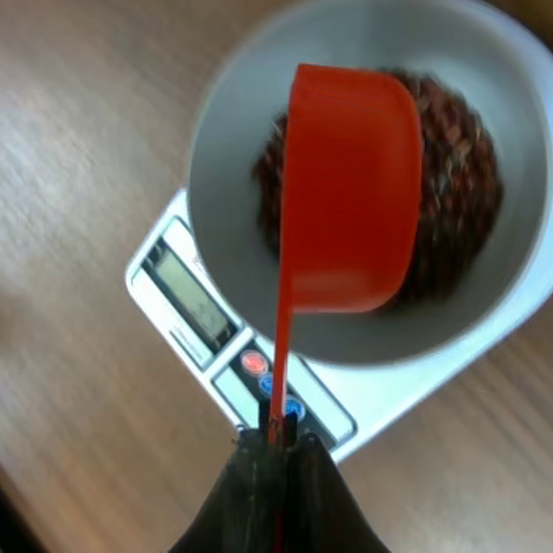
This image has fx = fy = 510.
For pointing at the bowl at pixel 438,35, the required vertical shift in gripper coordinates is up.
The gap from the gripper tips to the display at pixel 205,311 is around 7.1 inches.
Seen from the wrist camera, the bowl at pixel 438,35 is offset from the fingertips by 1.8 inches right.
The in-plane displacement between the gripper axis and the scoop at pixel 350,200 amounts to 0.4 inches right and 1.8 inches up.
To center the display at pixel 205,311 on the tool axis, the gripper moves 1.8 inches left and 2.3 inches down.
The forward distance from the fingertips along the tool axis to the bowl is 4.1 inches.
